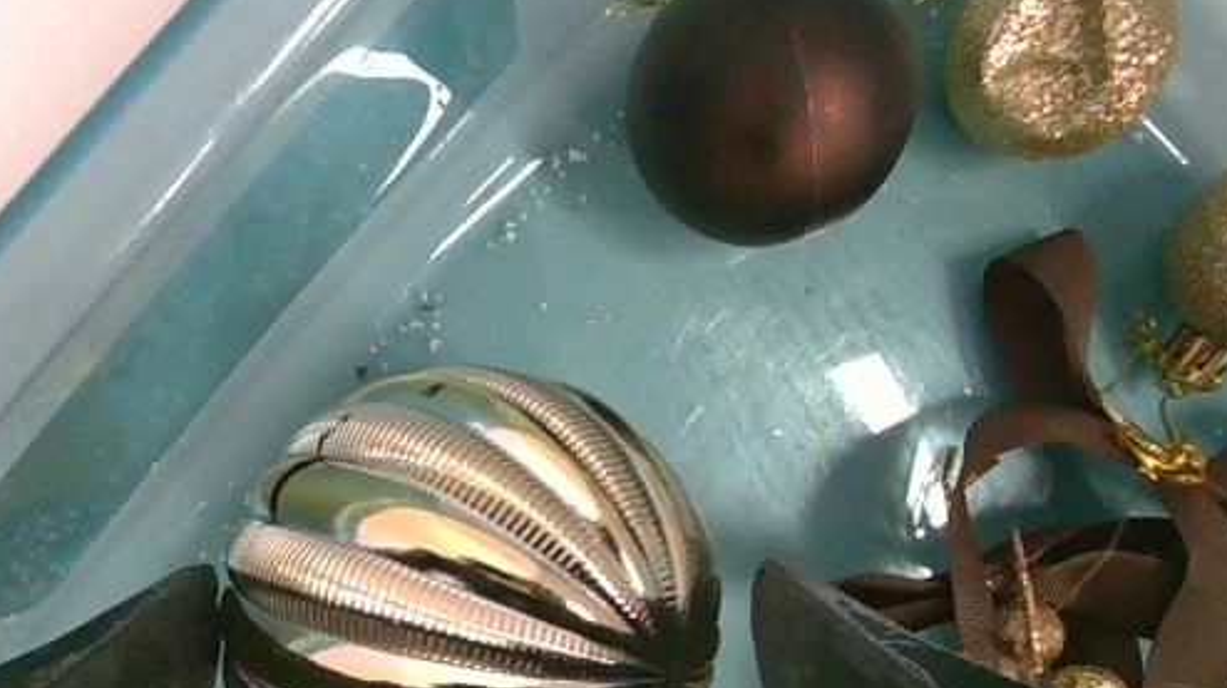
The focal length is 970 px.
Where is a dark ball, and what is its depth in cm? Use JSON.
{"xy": [771, 103], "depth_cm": 14.8}
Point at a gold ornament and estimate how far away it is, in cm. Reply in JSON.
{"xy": [1064, 38], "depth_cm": 16.7}
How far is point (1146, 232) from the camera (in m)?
0.20
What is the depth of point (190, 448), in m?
0.18
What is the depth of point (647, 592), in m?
0.13
